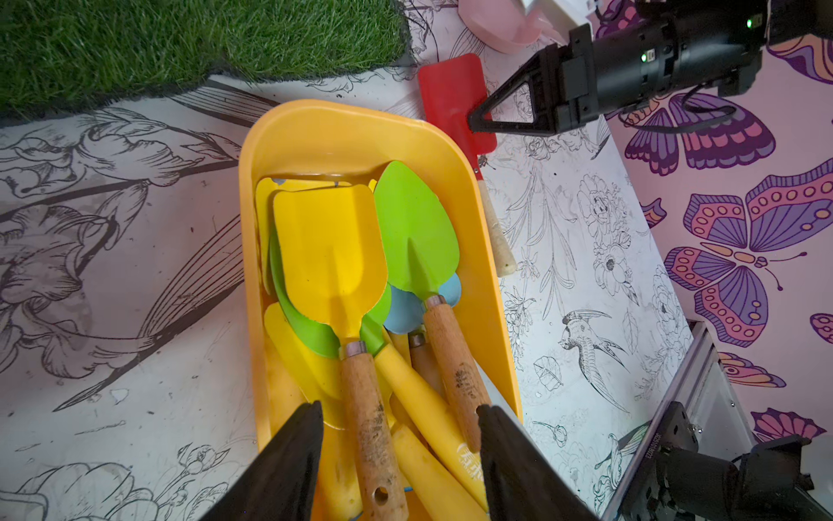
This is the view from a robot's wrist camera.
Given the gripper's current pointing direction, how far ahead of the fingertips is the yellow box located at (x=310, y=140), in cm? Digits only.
14.0
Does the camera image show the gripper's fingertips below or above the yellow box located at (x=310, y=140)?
below
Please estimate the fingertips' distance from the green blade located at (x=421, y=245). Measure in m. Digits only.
0.147
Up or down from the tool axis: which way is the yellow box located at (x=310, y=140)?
up
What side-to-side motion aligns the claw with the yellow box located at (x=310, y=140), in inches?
2.4 to the left
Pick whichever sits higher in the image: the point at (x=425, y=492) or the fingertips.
the fingertips
